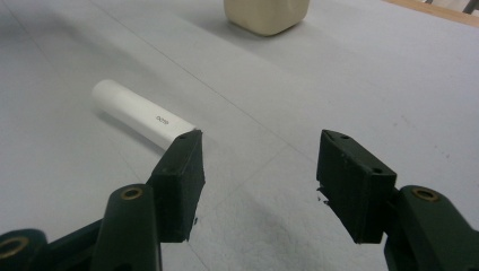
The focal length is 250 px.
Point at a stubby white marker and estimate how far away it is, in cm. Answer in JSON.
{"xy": [155, 122], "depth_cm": 16.2}
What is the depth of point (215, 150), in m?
0.172
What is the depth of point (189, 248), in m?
0.130
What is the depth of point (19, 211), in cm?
14.4
